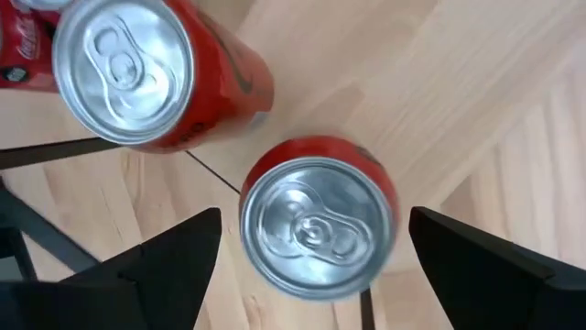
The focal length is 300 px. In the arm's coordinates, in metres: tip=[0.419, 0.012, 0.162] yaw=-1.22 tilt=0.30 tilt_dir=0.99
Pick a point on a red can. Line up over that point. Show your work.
Red can: pixel (25, 46)
Where the gripper would land: (320, 217)
Error right in the picture: about -0.178 m
Error up in the picture: about 0.080 m
Picture right, in the arm's axes = (cos(yaw), sin(yaw)) = (cos(-1.22), sin(-1.22)) = (0.344, -0.939)
Picture up, in the arm's axes = (-sin(yaw), cos(yaw)) = (0.939, 0.344)
Move = error right * picture right + error up * picture up = -0.178 * (0.344, -0.939) + 0.080 * (0.939, 0.344) = (0.014, 0.195) m
New position = tip + move = (0.419, 0.012) + (0.014, 0.195) = (0.433, 0.207) m
Length of the move = sqrt(0.014^2 + 0.195^2) = 0.196 m
Lined up before moving (within 0.02 m)? 0.196 >= 0.02, so no
